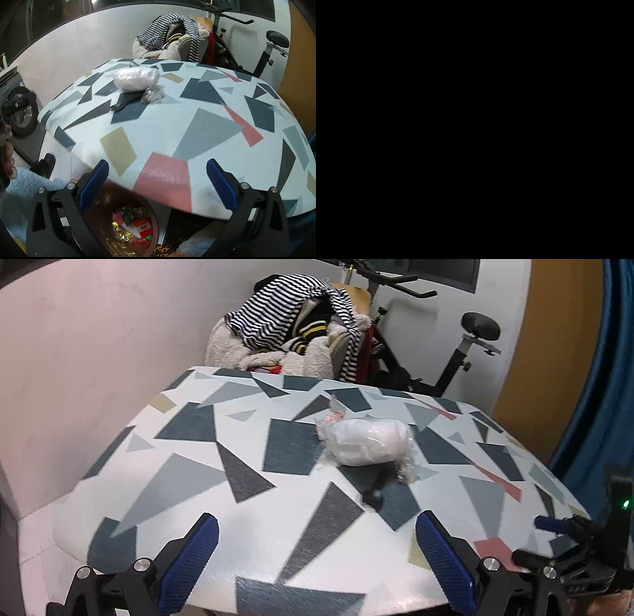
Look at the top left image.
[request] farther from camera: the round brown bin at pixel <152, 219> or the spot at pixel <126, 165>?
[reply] The round brown bin at pixel <152, 219>, it's more distant.
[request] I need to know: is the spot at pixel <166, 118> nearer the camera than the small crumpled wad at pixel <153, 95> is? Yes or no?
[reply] Yes.
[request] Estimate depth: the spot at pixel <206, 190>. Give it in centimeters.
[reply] The depth is 13.5 cm.
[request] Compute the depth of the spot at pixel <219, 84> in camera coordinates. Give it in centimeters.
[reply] Maybe 34.2 cm.
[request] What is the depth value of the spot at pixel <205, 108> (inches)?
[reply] Estimated at 10.0 in.
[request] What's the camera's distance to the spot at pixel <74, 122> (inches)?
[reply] 10.1 in from the camera.
